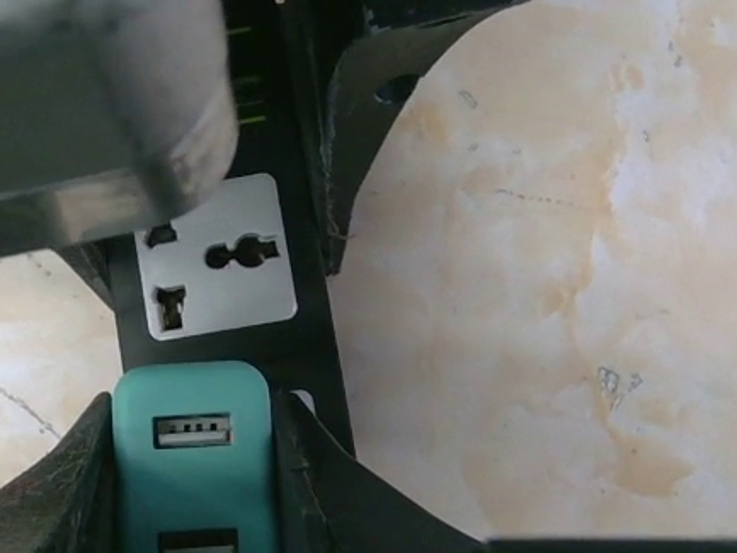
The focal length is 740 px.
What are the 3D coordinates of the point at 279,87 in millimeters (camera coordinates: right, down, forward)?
(-20, -43, 168)

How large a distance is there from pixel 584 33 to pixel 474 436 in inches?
4.51

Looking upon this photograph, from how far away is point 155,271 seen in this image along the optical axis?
6.38 inches

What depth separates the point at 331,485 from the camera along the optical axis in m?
0.094

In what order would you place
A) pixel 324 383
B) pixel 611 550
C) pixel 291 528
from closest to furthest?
pixel 611 550 < pixel 291 528 < pixel 324 383

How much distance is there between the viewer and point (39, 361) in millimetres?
191

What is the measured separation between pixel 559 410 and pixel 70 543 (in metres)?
0.161

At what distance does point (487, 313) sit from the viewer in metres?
0.210

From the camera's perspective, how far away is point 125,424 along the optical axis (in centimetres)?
10.9

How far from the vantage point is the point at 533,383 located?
0.694 ft

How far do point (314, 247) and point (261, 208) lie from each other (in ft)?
0.049

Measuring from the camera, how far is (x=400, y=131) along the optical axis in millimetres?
209

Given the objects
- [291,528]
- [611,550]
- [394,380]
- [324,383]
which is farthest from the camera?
[394,380]

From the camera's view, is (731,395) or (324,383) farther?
(731,395)

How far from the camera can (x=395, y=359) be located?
206 mm

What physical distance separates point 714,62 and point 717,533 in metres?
0.129

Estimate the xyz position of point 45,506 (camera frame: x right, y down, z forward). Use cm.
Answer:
(-3.8, 2.7, 8.0)

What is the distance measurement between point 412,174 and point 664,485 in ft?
0.358

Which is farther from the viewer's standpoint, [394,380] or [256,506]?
[394,380]

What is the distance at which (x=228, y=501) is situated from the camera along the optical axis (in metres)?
0.111

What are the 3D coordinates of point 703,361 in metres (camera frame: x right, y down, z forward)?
(0.089, 0.024, 0.219)

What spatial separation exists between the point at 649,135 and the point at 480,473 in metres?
0.103

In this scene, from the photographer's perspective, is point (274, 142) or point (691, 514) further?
point (691, 514)
